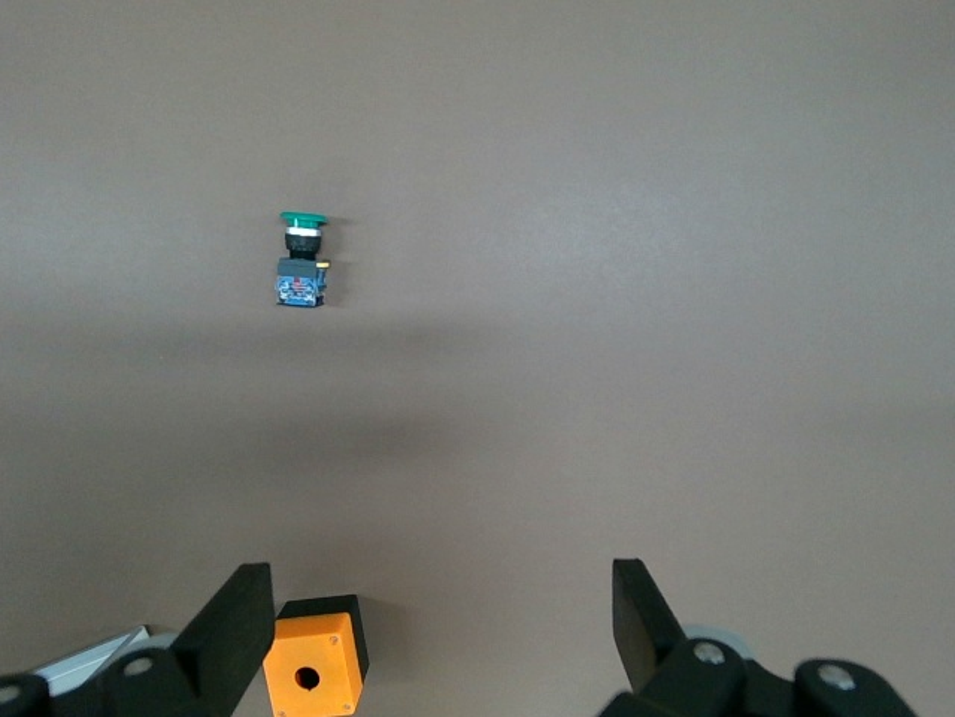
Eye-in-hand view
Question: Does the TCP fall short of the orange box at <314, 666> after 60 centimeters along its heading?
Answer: no

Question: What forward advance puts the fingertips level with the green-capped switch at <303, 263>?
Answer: about 33.4 centimeters

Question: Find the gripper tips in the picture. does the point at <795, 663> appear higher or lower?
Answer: lower

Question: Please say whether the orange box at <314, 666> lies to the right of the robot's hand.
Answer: no

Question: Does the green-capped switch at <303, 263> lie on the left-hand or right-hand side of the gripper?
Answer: left

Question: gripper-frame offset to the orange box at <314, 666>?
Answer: 13.1 centimeters left / 24.2 centimeters down / 30.7 centimeters forward

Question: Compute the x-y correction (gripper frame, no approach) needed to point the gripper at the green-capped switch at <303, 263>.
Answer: 13.4 centimeters left / 10.3 centimeters up

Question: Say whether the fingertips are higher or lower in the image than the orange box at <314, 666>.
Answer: higher

